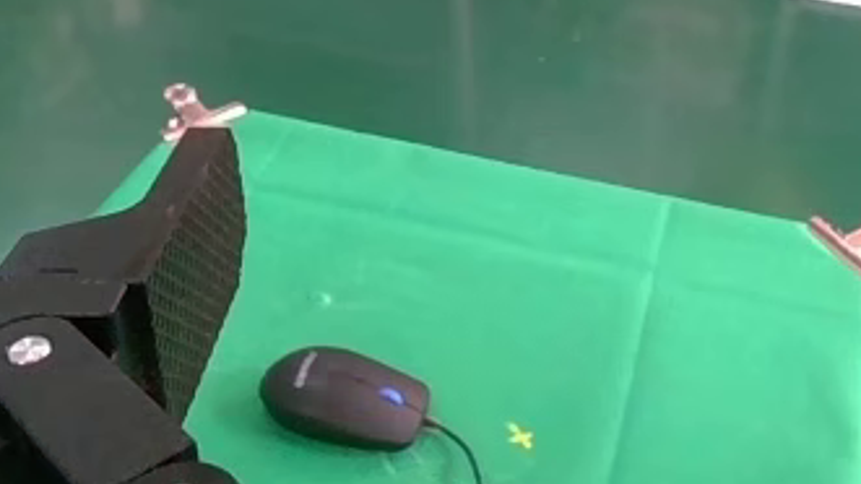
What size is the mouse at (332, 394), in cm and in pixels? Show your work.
Actual span ≈ 10.0 cm
Opposite edges: (264, 381), (425, 413)
Span in the image = √((425 − 264)² + (413 − 381)²) = 164 px
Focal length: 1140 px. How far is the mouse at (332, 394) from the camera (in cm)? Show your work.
Distance from the camera = focal length × actual span ÷ span in the image = 1140 × 10.0 ÷ 164 = 69.5 cm
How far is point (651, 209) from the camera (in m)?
0.879
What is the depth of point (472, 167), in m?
0.914
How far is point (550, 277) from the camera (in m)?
0.813
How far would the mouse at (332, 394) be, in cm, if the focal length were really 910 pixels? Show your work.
Distance from the camera = focal length × actual span ÷ span in the image = 910 × 10.0 ÷ 164 = 55.5 cm
